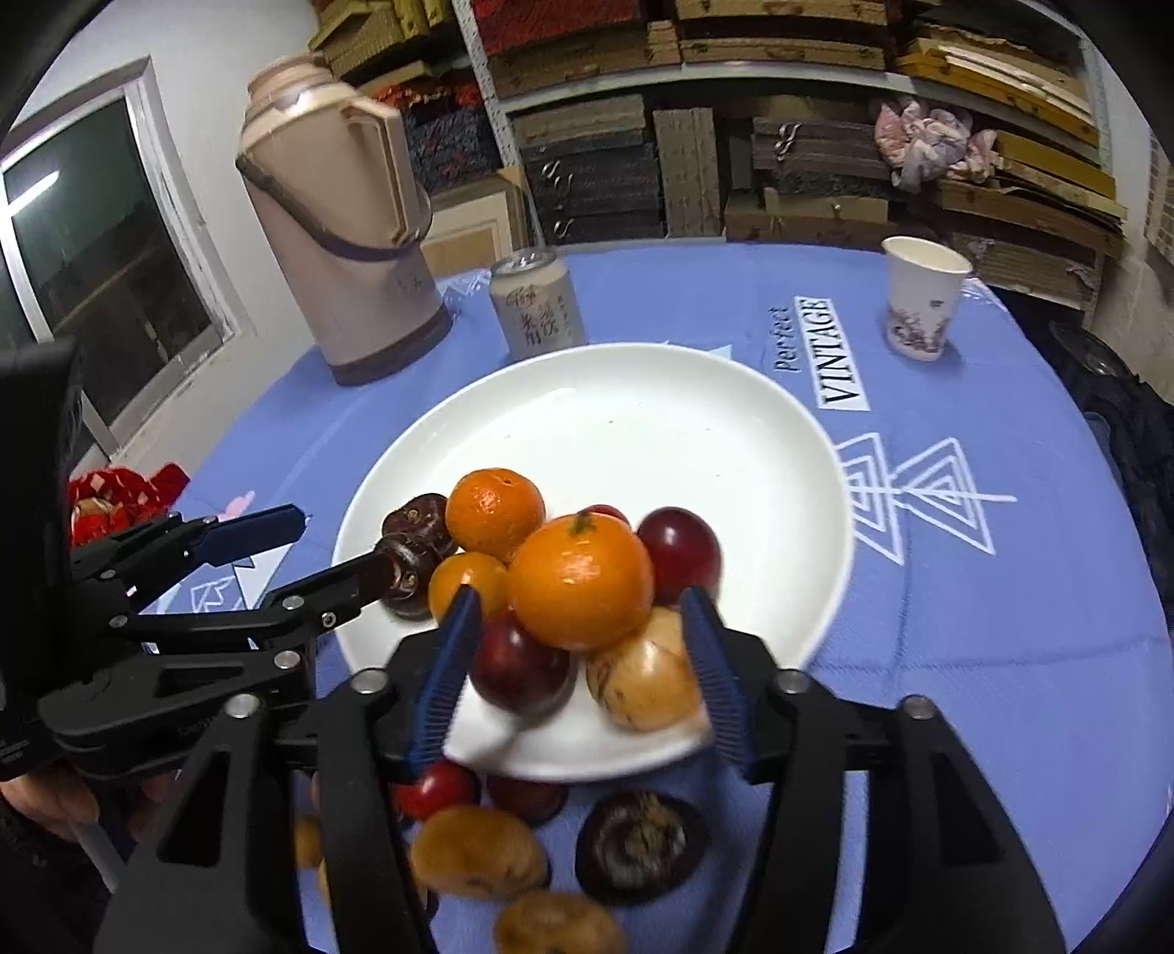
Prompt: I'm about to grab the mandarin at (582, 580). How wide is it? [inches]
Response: around 1.8 in

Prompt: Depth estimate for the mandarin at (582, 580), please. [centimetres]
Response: around 12.7 cm

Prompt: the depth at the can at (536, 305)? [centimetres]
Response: around 31.4 cm

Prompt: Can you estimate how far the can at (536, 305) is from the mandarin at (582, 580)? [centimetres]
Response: around 24.7 cm

